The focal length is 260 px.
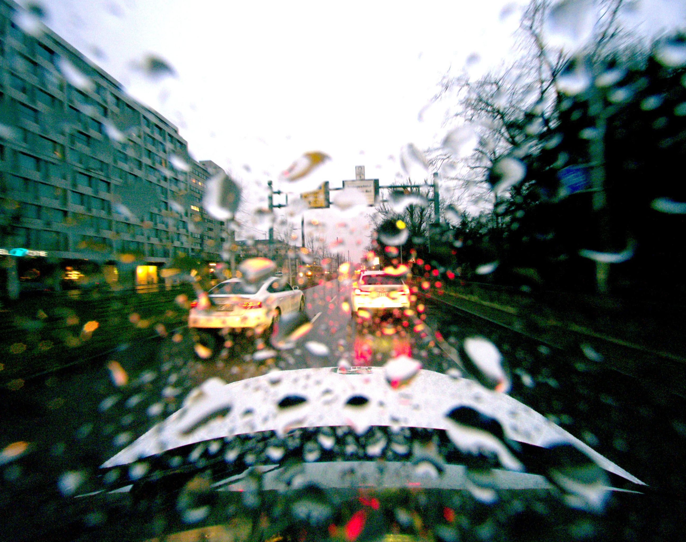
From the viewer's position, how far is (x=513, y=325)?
21.2ft

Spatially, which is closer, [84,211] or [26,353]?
[26,353]

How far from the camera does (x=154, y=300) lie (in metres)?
14.2

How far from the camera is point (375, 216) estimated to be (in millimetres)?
16700

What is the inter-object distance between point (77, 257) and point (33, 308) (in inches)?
1210

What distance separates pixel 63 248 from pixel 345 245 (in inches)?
1544

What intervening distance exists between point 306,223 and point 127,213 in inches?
1666

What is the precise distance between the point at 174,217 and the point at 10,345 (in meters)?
56.4

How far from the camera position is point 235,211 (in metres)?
12.1

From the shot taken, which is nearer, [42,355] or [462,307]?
[42,355]

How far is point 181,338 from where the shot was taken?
15.5 feet

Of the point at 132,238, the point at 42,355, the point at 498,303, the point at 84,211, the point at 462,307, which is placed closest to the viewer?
the point at 42,355

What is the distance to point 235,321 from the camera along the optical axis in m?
4.84

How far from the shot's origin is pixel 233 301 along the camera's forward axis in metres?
4.91

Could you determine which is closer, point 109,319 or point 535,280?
point 109,319

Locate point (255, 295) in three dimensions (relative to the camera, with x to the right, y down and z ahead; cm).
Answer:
(-194, 55, 542)

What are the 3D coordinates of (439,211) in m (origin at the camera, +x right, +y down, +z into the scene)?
(5.94, -3.74, 16.65)

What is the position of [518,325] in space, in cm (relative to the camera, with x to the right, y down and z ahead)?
(423, 137, 636)

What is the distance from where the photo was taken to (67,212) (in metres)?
33.3

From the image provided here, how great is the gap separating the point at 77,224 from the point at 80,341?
42.6 metres

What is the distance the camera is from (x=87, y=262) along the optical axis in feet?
124

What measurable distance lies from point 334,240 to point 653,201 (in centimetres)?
1368

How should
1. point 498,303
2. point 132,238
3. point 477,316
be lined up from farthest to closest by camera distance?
point 132,238
point 498,303
point 477,316
